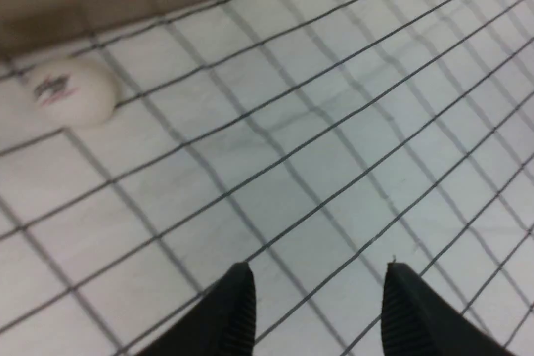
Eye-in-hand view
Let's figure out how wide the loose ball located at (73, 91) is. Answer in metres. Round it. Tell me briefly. In reality, the loose ball located at (73, 91) is 0.04 m wide.
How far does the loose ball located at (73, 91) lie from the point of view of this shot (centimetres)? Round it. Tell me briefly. The loose ball located at (73, 91) is at a depth of 22 cm.
